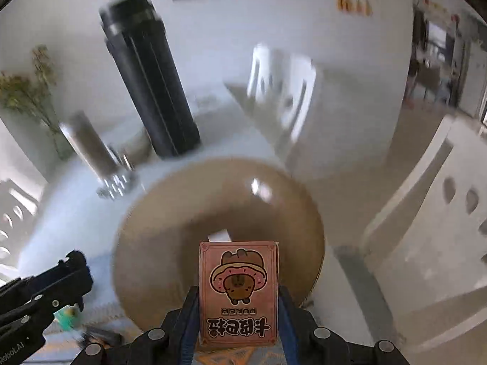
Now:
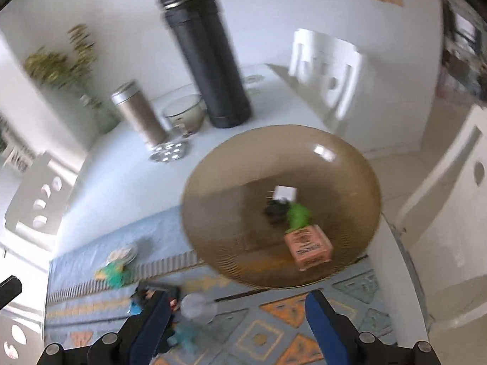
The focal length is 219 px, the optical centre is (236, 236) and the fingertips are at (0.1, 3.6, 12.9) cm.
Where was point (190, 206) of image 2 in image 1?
[121, 255]
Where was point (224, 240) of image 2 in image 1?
[159, 289]
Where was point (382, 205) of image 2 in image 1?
[325, 246]
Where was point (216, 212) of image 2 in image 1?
[150, 259]
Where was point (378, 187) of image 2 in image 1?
[321, 226]
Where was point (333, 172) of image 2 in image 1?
[272, 210]
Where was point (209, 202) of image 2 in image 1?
[142, 249]
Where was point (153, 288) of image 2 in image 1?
[97, 335]
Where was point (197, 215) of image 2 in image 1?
[130, 264]
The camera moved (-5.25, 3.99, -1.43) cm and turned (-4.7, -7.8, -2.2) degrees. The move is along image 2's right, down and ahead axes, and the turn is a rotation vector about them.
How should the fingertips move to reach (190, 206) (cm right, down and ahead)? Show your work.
In image 1: (121, 255)
Lens distortion: too large to triangulate
Estimated depth ≈ 30.0 cm
Right of the camera = (x - centre x) · depth / focal length = (190 - 236) · 30.0 / 219 = -6.3 cm
Down from the camera = (y - centre y) · depth / focal length = (206 - 236) · 30.0 / 219 = -4.1 cm
Offset = (right, down, depth) - fingertips = (-6.3, -4.1, 30.0) - (0.1, 3.6, 12.9) = (-6.4, -7.7, 17.1) cm
If I closed now, would that point be between the fingertips? no
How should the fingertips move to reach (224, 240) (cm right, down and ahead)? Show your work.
In image 1: (159, 289)
Lens distortion: too large to triangulate
Estimated depth ≈ 30.7 cm
Right of the camera = (x - centre x) · depth / focal length = (224 - 236) · 30.7 / 219 = -1.7 cm
Down from the camera = (y - centre y) · depth / focal length = (240 - 236) · 30.7 / 219 = 0.6 cm
Offset = (right, down, depth) - fingertips = (-1.7, 0.6, 30.7) - (0.1, 3.6, 12.9) = (-1.8, -3.0, 17.8) cm
If I closed now, would that point be between the fingertips? no
